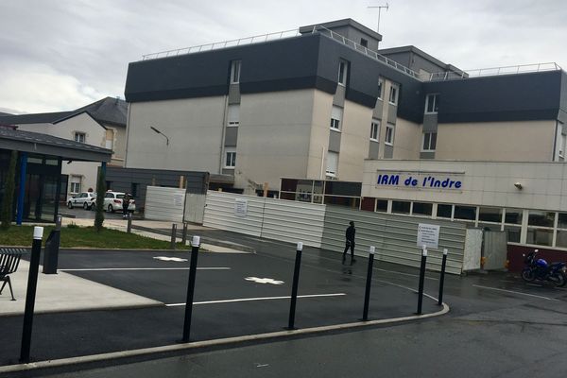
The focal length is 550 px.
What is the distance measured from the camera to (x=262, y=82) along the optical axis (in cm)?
3847

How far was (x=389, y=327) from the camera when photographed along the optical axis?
9406mm

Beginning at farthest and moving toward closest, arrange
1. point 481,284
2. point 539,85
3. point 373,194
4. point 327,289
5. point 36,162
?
1. point 539,85
2. point 373,194
3. point 36,162
4. point 481,284
5. point 327,289

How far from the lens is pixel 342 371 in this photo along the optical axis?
6340 millimetres

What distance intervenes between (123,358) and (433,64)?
50414 millimetres

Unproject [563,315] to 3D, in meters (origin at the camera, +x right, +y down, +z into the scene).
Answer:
(6.59, 2.97, 12.90)

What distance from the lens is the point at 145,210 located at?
124 feet

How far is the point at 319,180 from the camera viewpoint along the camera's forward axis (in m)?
33.2

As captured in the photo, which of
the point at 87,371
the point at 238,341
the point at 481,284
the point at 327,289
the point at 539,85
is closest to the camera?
the point at 87,371

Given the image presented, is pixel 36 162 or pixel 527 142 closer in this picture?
pixel 36 162

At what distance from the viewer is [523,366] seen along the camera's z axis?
7234mm

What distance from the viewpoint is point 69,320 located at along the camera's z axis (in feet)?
24.3

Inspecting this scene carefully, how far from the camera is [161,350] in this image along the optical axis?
648 cm

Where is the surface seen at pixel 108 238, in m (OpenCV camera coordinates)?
(-6.01, 1.70, 18.81)

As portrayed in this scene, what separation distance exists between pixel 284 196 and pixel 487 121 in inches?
666

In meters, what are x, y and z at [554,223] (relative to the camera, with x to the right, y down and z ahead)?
(11.67, 1.49, 23.64)

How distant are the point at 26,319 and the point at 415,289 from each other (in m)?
11.5

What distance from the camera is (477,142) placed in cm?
4128

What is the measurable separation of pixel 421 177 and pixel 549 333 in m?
18.3

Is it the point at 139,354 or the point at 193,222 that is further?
the point at 193,222

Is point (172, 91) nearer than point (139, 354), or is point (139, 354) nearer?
point (139, 354)

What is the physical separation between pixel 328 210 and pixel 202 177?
1261 centimetres

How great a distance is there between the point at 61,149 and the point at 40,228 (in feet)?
57.6
